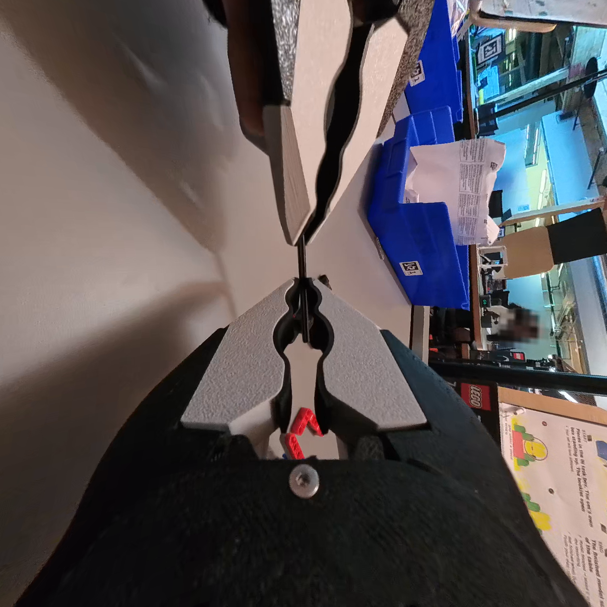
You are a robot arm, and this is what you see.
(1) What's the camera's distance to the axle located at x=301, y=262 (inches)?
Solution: 5.7 inches from the camera.
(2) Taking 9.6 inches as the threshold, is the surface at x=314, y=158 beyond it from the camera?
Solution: no
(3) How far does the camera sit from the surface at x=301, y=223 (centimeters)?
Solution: The camera is 13.2 centimeters from the surface at x=301, y=223.
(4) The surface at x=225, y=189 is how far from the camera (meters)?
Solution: Roughly 0.174 meters from the viewpoint.
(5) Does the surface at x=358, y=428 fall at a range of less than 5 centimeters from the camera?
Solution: no
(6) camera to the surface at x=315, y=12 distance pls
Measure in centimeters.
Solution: Roughly 8.5 centimeters from the viewpoint.
